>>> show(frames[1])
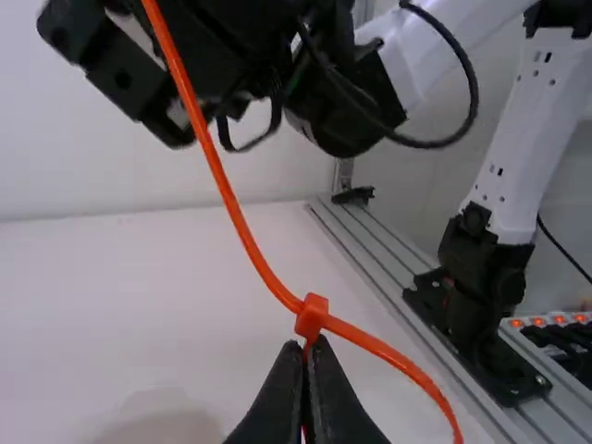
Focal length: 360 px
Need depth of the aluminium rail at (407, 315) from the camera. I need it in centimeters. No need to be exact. I'd estimate 52 cm.
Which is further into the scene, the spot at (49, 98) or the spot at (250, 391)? The spot at (49, 98), by depth.
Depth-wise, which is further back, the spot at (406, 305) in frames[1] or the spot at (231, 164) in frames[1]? The spot at (231, 164) in frames[1] is farther.
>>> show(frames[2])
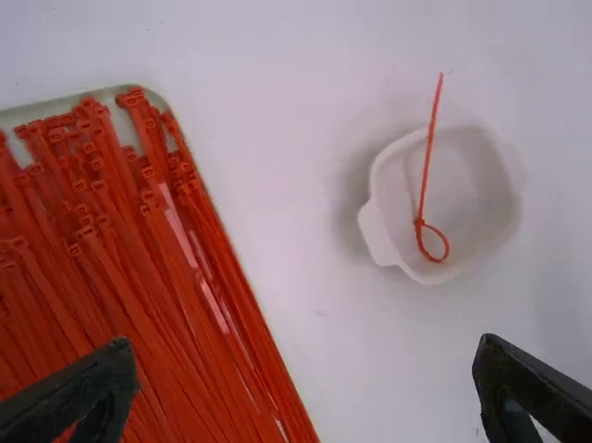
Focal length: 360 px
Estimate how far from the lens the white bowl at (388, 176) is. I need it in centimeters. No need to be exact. 38 cm.
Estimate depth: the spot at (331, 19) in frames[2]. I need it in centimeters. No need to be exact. The camera is 38 cm from the spot at (331, 19) in frames[2].
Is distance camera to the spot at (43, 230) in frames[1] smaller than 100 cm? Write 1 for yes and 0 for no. 1
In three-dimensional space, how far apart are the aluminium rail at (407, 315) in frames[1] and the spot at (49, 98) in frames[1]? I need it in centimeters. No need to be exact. Best guess: 75 cm.
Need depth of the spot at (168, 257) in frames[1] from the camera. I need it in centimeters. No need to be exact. It's 65 cm away.
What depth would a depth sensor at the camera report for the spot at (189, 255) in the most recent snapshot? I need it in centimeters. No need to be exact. Looks like 28 cm.
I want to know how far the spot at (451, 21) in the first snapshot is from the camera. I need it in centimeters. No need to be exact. Roughly 25 cm from the viewpoint.
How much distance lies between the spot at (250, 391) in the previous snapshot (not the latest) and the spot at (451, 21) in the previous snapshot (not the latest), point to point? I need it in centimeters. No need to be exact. It's about 41 cm.
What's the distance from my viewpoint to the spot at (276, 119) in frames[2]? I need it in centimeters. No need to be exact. Close to 34 cm.
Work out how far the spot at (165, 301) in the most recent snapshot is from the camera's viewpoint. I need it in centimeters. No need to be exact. I'd estimate 27 cm.
